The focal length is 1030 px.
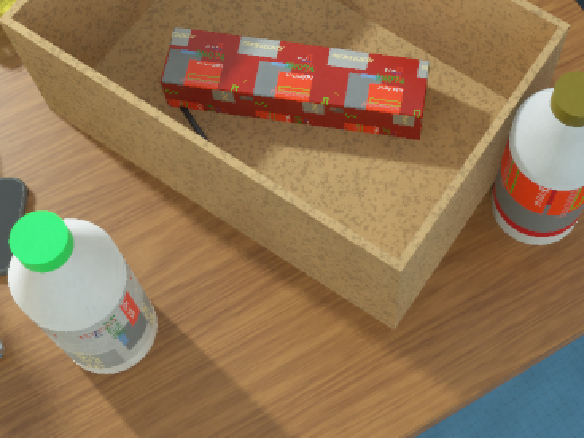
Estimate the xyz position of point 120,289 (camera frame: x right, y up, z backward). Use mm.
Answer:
(-98, -40, -608)

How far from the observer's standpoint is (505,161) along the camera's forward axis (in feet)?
2.16

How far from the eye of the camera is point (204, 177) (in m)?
0.68

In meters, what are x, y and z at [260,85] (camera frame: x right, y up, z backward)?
(-0.022, 0.094, -0.731)

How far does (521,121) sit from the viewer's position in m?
0.62

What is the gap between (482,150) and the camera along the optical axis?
2.016ft

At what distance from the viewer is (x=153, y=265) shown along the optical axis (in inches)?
28.67

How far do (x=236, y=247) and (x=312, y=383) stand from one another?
11.0cm

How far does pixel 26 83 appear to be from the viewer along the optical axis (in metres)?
0.79

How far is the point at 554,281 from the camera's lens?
70.6 centimetres

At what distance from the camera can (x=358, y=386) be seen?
68.7 cm

